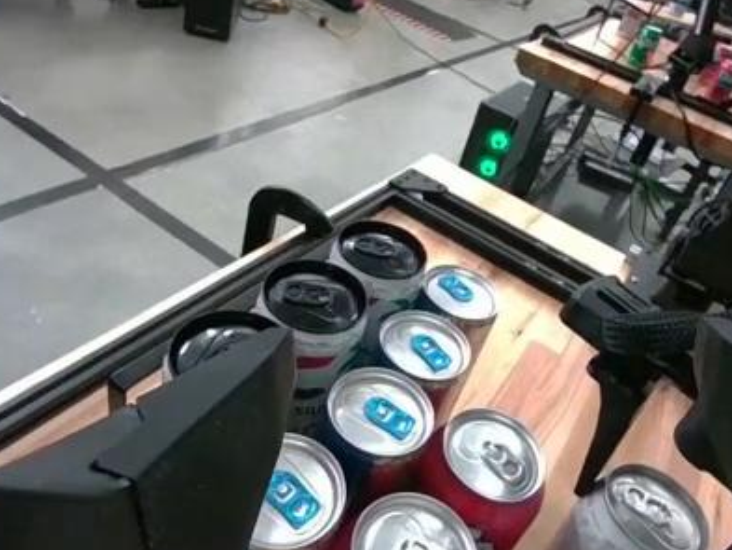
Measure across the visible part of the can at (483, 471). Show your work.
True size ≈ 6.4 cm
Edges: (450, 422), (524, 531)
Size in pixels = √((524 − 450)² + (531 − 422)²) = 132 px
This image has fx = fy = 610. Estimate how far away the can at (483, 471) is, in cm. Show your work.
Depth = focal length × true size / size in pixels = 610 × 6.4 / 132 = 29.6 cm
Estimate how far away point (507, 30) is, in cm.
515.8
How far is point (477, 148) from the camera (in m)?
2.329
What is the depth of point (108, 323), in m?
1.629
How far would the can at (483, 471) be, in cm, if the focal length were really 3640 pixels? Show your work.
Depth = focal length × true size / size in pixels = 3640 × 6.4 / 132 = 176.5 cm
